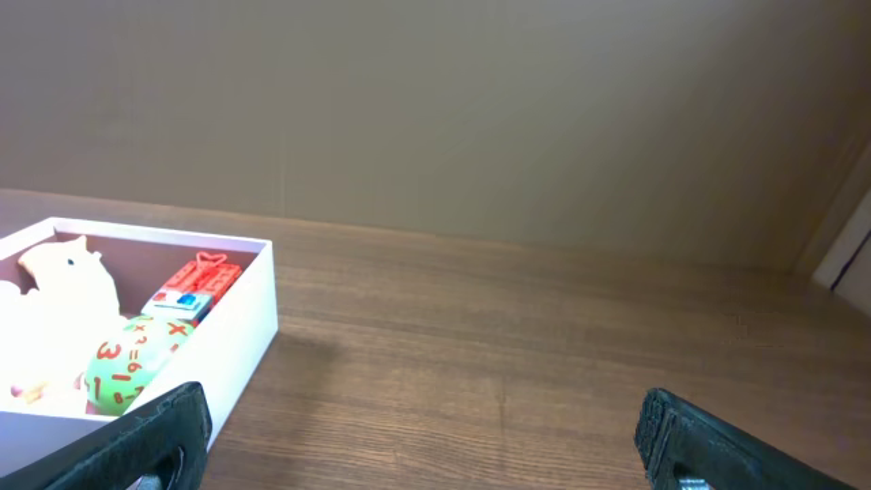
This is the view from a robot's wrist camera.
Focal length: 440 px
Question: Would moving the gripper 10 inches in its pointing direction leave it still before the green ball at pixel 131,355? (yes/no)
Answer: No

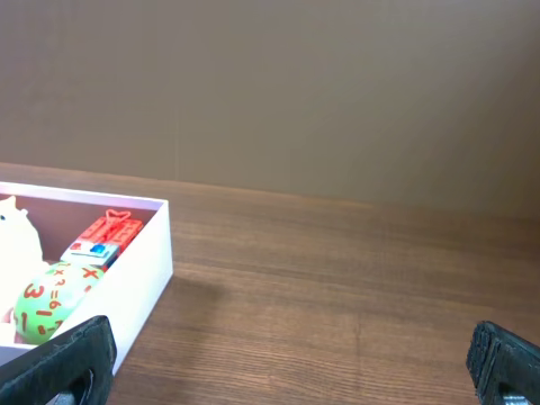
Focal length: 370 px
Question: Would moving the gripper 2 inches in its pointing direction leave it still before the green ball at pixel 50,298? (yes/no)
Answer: Yes

